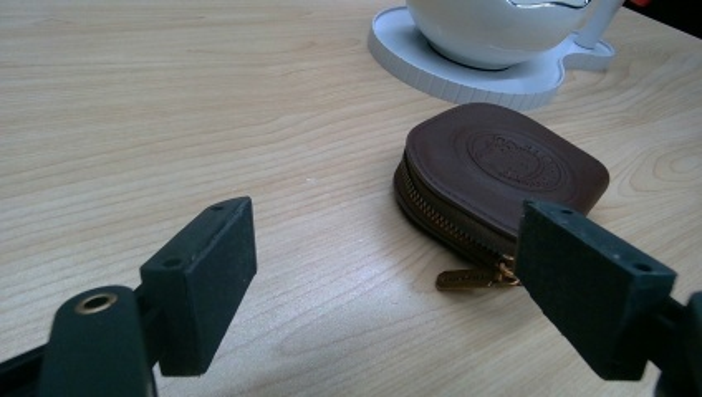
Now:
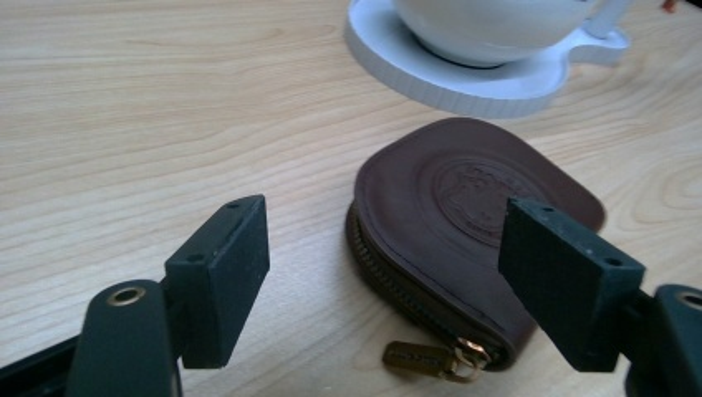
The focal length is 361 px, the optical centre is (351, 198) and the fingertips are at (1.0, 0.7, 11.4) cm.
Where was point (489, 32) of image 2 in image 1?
[494, 36]
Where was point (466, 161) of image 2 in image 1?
[490, 132]
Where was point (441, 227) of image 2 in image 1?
[478, 175]
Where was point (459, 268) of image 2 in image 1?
[498, 203]
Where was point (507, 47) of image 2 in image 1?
[511, 50]
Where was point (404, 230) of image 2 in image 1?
[450, 176]
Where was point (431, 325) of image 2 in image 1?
[478, 248]
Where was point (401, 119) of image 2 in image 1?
[426, 111]
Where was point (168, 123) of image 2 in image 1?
[232, 112]
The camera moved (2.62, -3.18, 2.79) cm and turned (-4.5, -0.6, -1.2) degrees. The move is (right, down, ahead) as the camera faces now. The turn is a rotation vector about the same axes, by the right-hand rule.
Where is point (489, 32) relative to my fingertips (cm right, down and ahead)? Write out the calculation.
Same point in image 1: (494, 36)
Lens distortion: small
Corrected for the turn = (494, 36) rotated by (4.5, 0.6, 1.2) degrees = (508, 3)
Parallax in y = 3 - 32 = -29 px
Pixels from centre = 3 - 198 = -195 px
Depth = (focal length * move down - pixels from centre * move ahead) / parallax = (361 * (-3.18) - (-195) * 2.79) / (-29) = (-1147.98 - (-544.05)) / (-29) = -603.93 / (-29) = 20.8 cm
Right of the camera ≈ 8.1 cm
Down from the camera ≈ -9.8 cm
From the fingertips = (right, down, depth) - fingertips = (8.1, -9.8, 20.8) - (1.0, 0.7, 11.4) = (7.1, -10.5, 9.4) cm
Between the fingers? no
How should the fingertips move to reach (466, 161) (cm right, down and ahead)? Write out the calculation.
Same point in image 1: (490, 132)
Lens distortion: small
Corrected for the turn = (490, 132) rotated by (4.5, 0.6, 1.2) degrees = (499, 105)
Parallax in y = 105 - 161 = -56 px
Pixels from centre = 105 - 198 = -93 px
Depth = (focal length * move down - pixels from centre * move ahead) / parallax = (361 * (-3.18) - (-93) * 2.79) / (-56) = (-1147.98 - (-259.47)) / (-56) = -888.51 / (-56) = 15.9 cm
Right of the camera = (x - centre x) * depth / focal length = (466 - 351) * 15.9 / 361 = 5.1 cm
Down from the camera = (y - centre y) * depth / focal length = (161 - 198) * 15.9 / 361 = -1.6 cm
From the fingertips = (right, down, depth) - fingertips = (5.1, -1.6, 15.9) - (1.0, 0.7, 11.4) = (4.1, -2.3, 4.5) cm
Between the fingers? no
